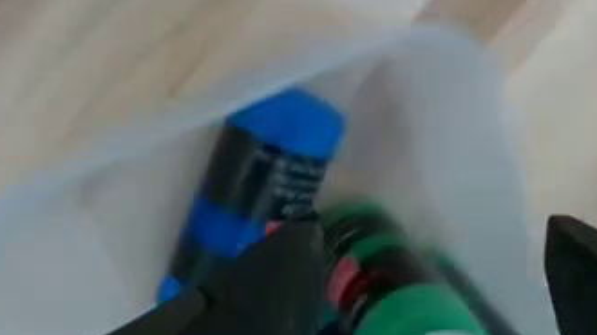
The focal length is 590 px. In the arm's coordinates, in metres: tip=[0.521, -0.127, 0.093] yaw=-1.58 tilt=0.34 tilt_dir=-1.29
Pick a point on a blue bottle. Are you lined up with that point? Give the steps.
Blue bottle: at (255, 178)
Spot straight below the gripper: (335, 134)
Offset right in the picture ~ -0.025 m
Offset up in the picture ~ -0.010 m
Picture right, in the arm's axes = (cos(yaw), sin(yaw)) = (cos(-1.58), sin(-1.58)) = (-0.009, -1.000)
Picture up, in the arm's axes = (-sin(yaw), cos(yaw)) = (1.000, -0.009)
Move = offset right * picture right + offset up * picture up = -0.025 * (-0.009, -1.000) + (-0.010) * (1.000, -0.009) = (-0.010, 0.025) m
Goal = tip + move = (0.521, -0.127) + (-0.010, 0.025) = (0.511, -0.102) m
Distance to move = sqrt((-0.010)**2 + 0.025**2) = 0.027 m
Lined up (within 0.02 m)? 0.027 >= 0.02, so no
